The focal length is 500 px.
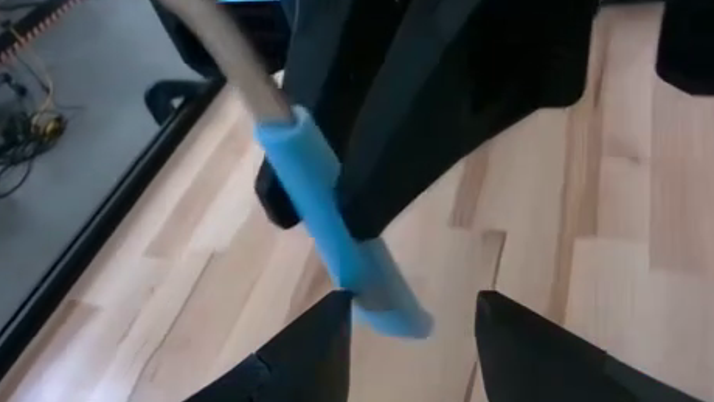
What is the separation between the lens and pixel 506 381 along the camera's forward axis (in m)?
0.09

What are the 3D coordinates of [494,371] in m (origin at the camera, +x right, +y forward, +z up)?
(0.025, 0.091, -0.032)

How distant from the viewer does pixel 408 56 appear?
89 mm

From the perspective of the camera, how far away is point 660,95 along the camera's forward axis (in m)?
0.38

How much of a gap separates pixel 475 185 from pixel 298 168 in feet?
1.02

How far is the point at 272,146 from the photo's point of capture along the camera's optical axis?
0.08 m

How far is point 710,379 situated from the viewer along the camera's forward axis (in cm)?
24.4

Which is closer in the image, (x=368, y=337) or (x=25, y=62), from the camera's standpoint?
(x=368, y=337)

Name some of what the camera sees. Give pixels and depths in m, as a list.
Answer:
- pale blue handle (332, 227): 0.091 m

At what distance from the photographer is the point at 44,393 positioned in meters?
0.37

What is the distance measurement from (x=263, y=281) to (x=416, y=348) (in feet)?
0.44

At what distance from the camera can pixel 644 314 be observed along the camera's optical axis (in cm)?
27.6

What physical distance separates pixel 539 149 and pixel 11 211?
2485mm

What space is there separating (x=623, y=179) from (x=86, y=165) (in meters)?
2.41

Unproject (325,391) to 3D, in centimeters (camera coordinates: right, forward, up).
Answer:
(-0.5, 7.4, -2.9)

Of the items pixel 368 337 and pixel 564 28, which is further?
pixel 368 337

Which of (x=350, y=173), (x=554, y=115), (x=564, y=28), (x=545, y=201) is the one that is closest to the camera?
(x=350, y=173)

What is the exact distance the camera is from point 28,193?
228.4 cm
